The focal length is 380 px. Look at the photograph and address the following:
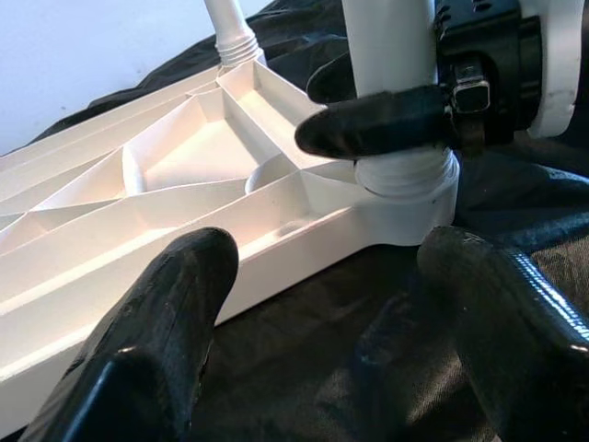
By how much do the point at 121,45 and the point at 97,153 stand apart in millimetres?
338

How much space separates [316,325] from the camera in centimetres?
19.0

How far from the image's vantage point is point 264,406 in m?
0.166

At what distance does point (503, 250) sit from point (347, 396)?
0.370 feet

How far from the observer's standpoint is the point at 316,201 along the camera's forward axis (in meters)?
0.233

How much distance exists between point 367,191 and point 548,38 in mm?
103

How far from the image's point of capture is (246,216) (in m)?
0.228

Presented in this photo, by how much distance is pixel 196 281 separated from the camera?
0.076m

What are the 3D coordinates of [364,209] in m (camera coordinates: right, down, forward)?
(0.037, -0.006, 0.209)

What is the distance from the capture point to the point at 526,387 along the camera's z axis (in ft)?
0.204

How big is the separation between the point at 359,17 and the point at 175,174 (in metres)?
0.228

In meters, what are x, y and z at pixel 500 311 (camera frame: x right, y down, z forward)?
(0.036, 0.016, 0.068)

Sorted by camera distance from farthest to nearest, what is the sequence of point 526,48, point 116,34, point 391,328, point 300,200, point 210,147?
1. point 116,34
2. point 210,147
3. point 300,200
4. point 391,328
5. point 526,48

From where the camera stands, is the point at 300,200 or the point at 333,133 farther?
the point at 300,200

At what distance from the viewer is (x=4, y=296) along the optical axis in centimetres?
24.0

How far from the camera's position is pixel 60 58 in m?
0.565

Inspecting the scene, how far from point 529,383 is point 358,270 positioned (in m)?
0.149

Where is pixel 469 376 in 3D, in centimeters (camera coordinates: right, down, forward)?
(3.7, 3.4, 8.1)

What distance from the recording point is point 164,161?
362 millimetres

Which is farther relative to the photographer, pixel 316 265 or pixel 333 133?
pixel 316 265

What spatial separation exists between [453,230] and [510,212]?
146mm

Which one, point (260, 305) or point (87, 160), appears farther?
point (87, 160)

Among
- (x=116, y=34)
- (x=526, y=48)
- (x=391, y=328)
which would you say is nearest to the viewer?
(x=526, y=48)
